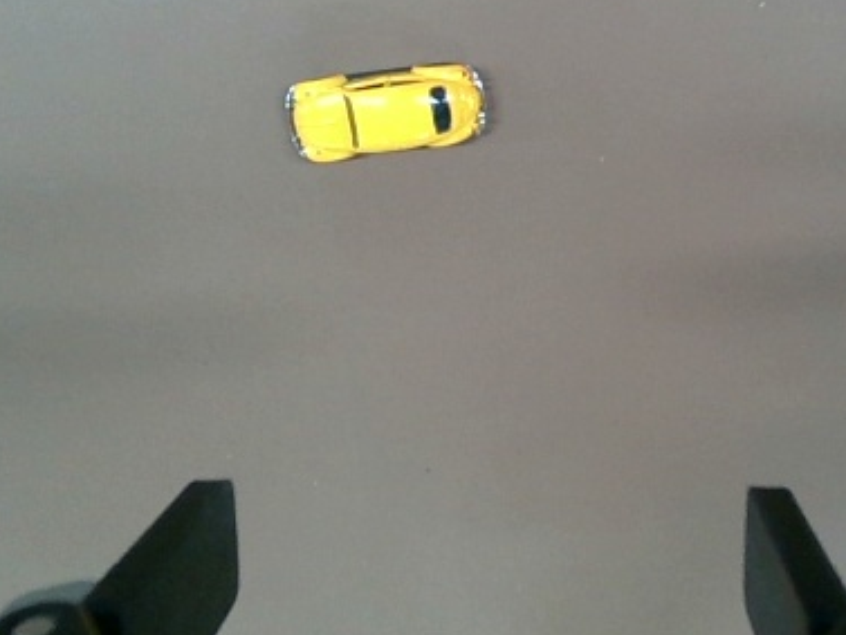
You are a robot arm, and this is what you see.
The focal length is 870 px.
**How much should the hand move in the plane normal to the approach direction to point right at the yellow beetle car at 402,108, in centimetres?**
left: 6.9 / up: 6.7

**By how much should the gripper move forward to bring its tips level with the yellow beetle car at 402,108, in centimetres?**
32.2

